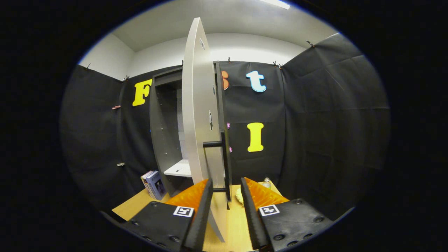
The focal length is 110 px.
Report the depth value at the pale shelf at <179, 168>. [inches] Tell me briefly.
The depth of the pale shelf at <179, 168> is 23.7 inches.
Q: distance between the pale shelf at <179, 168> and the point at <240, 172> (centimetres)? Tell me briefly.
The distance of the pale shelf at <179, 168> from the point at <240, 172> is about 68.7 centimetres.
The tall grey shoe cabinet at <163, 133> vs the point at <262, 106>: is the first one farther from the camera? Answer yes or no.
no
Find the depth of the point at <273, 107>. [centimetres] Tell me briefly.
Relative to the camera, the point at <273, 107> sits at a depth of 111.7 centimetres.
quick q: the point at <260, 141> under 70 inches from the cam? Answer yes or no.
yes
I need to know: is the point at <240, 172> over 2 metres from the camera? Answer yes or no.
no
